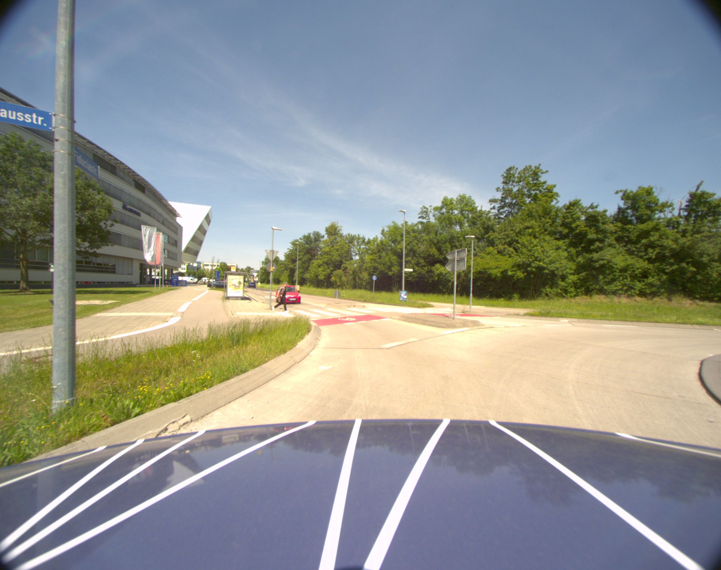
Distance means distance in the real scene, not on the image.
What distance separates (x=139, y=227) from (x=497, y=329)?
5462 cm

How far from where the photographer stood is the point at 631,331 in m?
10.8

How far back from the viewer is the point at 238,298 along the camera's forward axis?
21.6m

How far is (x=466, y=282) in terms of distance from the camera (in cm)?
2955

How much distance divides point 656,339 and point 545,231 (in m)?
21.4

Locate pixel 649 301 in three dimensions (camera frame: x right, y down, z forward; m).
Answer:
(22.88, 1.31, 20.81)

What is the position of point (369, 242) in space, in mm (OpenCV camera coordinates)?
(1964, -9680, 60322)

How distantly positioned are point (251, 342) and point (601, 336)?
38.7ft

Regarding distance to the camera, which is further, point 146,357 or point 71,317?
point 71,317

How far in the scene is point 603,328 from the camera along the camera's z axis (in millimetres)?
11549

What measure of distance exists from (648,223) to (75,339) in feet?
115

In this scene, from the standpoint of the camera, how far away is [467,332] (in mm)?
9553

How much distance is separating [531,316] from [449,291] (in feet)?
55.3

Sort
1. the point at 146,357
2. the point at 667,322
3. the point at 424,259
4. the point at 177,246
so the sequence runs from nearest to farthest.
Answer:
the point at 146,357 → the point at 667,322 → the point at 424,259 → the point at 177,246

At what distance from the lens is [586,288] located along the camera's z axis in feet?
75.4

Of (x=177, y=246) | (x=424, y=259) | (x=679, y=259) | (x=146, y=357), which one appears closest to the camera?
(x=146, y=357)

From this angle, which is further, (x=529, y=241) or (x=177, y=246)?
(x=177, y=246)

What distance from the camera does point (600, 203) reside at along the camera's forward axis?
22.2m

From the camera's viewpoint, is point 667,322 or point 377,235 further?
point 377,235

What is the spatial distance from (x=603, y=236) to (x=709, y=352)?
66.2 ft

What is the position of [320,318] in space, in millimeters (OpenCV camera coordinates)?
(-2099, 1730, 13433)

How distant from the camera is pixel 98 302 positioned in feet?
51.1

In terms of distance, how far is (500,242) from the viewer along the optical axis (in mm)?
29406
